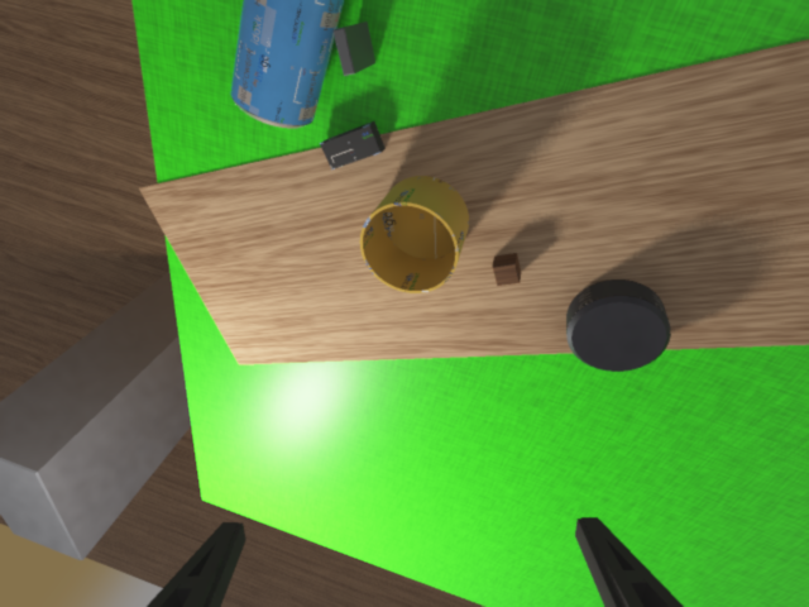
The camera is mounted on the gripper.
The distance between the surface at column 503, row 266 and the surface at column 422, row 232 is 8.1 cm.
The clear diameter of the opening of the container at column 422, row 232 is 7.9 cm.
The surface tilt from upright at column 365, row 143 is 90 deg.
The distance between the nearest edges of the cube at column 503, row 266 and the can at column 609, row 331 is 5.4 cm.
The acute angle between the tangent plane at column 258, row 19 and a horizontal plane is 14 deg.
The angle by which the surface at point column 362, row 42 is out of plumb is 0 deg.
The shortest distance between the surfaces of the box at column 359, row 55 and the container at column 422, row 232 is 9.4 cm.
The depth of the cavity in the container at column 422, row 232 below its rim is 5.7 cm.
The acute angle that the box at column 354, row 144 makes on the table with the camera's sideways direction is 22 deg.
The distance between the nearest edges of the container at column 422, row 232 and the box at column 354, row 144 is 3.1 cm.
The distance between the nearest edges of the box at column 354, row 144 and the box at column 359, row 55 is 4.2 cm.
